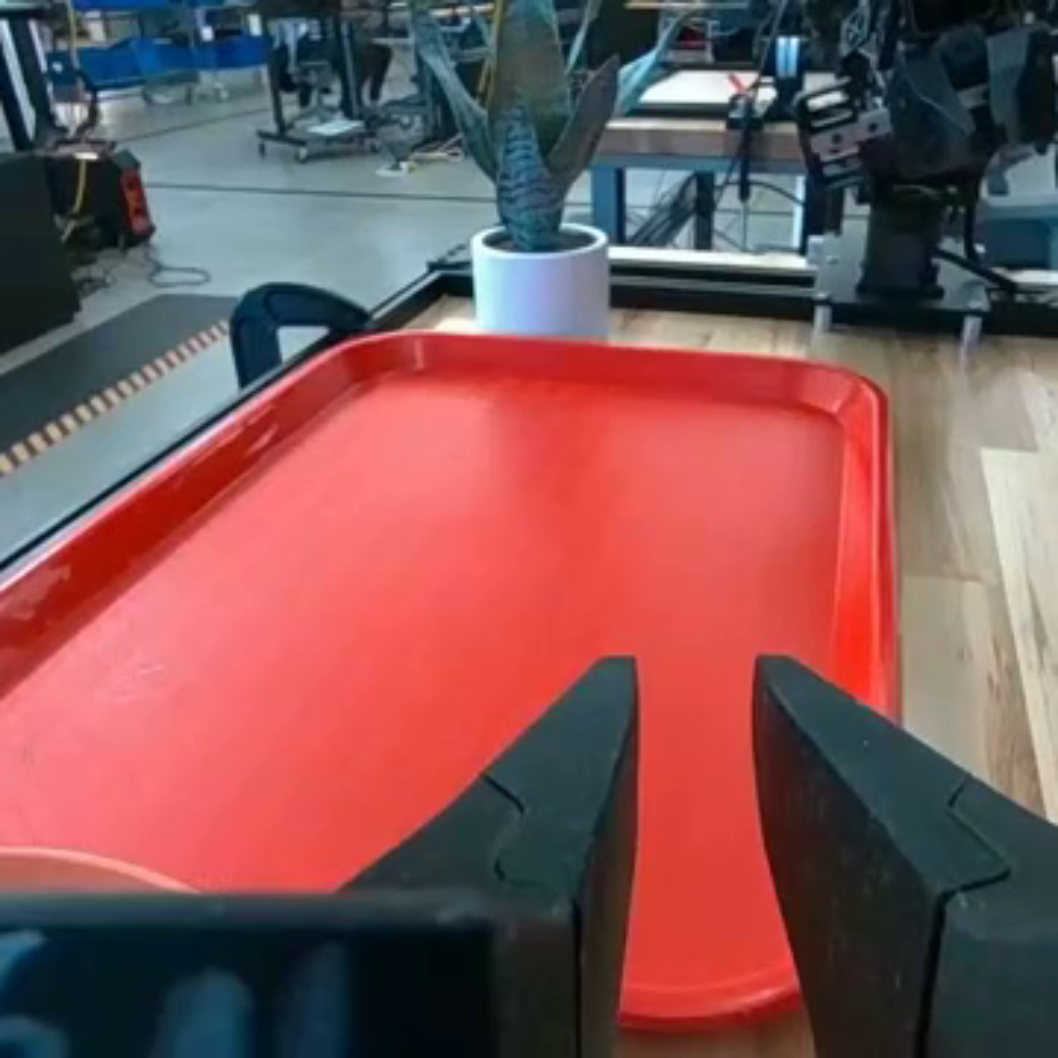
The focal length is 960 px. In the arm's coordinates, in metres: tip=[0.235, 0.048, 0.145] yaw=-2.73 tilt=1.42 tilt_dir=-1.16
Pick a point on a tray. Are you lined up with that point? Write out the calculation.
Tray: at (483, 509)
Spot straight below the gripper: below the picture
Gap right in the picture ≈ -0.080 m
Gap up in the picture ≈ 0.342 m
Picture right, in the arm's axes = (cos(yaw), sin(yaw)) = (cos(-2.73), sin(-2.73)) = (-0.916, -0.400)
Picture up, in the arm's axes = (-sin(yaw), cos(yaw)) = (0.400, -0.916)
Move = gap right * picture right + gap up * picture up = -0.080 * (-0.916, -0.400) + 0.342 * (0.400, -0.916) = (0.210, -0.281) m
Goal = tip + move = (0.235, 0.048) + (0.210, -0.281) = (0.445, -0.233) m
Length of the move = sqrt(0.210^2 + (-0.281)^2) = 0.351 m
Lined up (within 0.02 m)? 0.351 >= 0.02, so no
